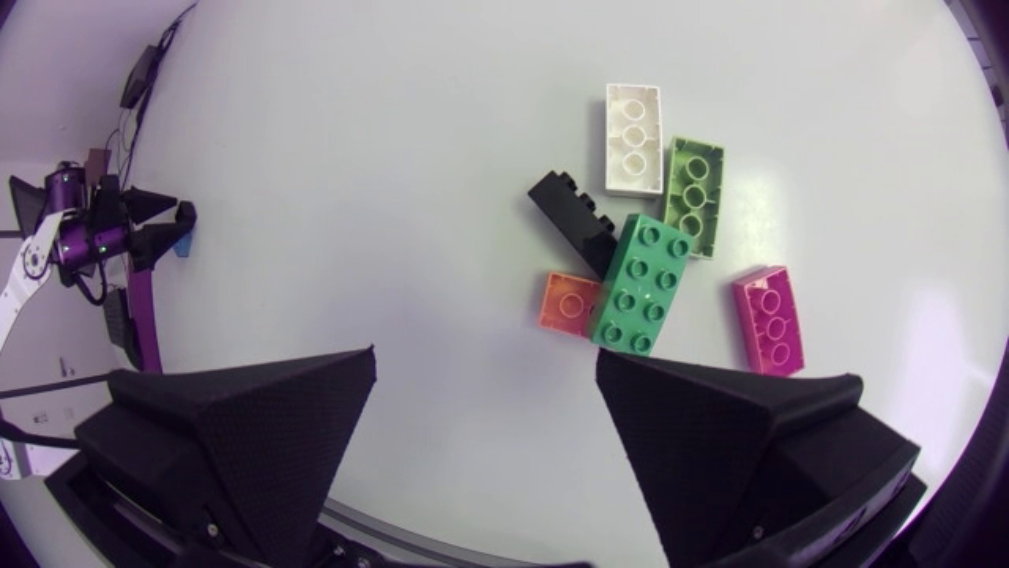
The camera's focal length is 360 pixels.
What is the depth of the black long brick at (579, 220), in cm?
18.4
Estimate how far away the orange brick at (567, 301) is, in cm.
19.6
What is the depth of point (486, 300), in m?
0.23
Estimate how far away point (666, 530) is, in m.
0.06
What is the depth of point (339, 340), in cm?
26.9
